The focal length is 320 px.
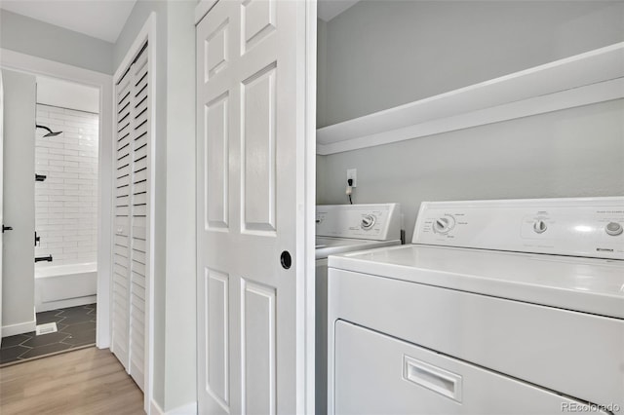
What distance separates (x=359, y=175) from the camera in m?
2.09

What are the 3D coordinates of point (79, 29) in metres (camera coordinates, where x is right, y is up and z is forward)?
(-1.74, 1.33, 2.37)

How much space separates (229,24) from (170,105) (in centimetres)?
48

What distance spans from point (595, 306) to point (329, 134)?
5.38 feet

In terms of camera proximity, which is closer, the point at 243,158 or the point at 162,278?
the point at 243,158

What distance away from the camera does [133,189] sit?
2018mm

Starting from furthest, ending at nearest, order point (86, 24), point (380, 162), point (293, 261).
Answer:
1. point (86, 24)
2. point (380, 162)
3. point (293, 261)

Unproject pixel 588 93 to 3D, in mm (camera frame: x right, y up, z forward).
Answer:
(1052, 436, 1205)

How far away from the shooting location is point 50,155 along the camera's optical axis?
4.34 meters

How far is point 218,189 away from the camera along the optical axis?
145 centimetres

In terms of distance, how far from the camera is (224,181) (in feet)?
4.60

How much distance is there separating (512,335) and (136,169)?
203cm

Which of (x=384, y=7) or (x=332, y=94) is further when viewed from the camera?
(x=332, y=94)

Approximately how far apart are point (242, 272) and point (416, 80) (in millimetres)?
1438

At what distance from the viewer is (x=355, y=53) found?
2203mm

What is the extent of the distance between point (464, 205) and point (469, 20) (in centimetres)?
95

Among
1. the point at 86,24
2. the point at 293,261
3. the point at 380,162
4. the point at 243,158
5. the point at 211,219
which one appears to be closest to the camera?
the point at 293,261

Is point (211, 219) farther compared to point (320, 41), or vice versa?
point (320, 41)

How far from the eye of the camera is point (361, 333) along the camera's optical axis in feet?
3.19

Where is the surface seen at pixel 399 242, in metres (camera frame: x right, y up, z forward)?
(0.47, -0.18, 1.69)

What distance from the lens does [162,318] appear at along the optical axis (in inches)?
61.1

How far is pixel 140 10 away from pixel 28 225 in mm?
2223

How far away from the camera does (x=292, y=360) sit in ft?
3.41
